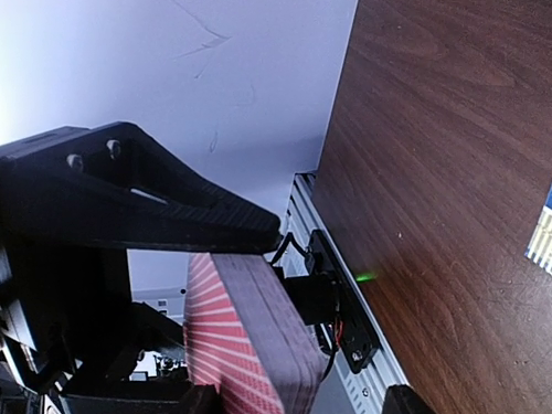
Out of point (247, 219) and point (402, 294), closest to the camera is point (247, 219).
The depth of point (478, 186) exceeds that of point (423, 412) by 0.170 m.
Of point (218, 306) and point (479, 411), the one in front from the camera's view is point (218, 306).
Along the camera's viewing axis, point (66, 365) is 0.134 m out.
